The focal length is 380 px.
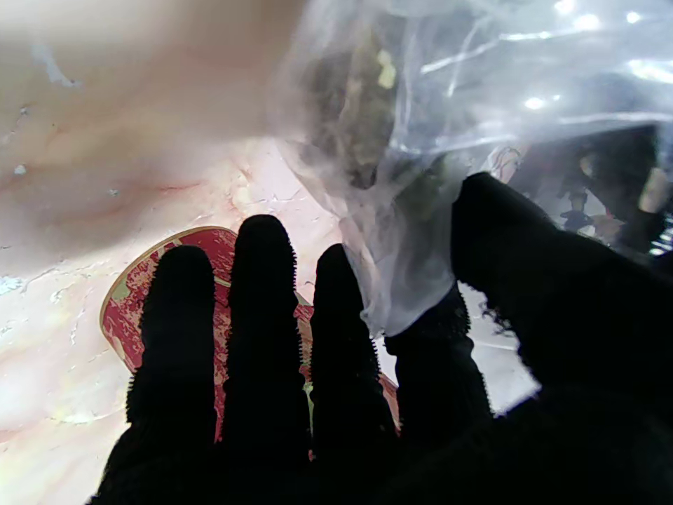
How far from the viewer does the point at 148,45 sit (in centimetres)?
14.6

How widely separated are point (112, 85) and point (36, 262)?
85mm

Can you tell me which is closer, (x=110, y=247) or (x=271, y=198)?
(x=110, y=247)

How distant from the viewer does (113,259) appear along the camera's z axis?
0.195 metres

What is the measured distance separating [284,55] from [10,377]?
21.9cm

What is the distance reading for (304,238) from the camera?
34.9 centimetres

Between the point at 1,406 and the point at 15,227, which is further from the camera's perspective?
the point at 1,406

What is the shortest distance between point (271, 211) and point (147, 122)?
0.125 meters

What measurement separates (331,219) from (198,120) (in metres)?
0.203

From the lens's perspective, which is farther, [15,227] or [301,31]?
[301,31]

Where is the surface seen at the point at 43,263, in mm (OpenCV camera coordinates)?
(-131, 5, 167)

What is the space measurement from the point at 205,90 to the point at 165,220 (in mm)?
73

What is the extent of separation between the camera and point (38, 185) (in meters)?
0.146

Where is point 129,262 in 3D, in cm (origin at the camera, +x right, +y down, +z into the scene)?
(-11.3, 0.5, 20.5)

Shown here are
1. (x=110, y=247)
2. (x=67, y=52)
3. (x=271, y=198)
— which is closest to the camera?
(x=67, y=52)

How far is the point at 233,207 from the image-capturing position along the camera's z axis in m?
0.246

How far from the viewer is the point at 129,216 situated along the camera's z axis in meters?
0.187

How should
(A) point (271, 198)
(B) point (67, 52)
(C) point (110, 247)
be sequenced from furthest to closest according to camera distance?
(A) point (271, 198) > (C) point (110, 247) > (B) point (67, 52)

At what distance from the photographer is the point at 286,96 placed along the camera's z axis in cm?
22.0

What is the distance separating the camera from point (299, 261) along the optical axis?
37.0 cm

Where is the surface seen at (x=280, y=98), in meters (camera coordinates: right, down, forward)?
(-0.032, -0.088, 0.217)

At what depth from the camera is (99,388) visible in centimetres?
25.1

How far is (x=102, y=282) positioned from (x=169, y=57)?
11.9 centimetres
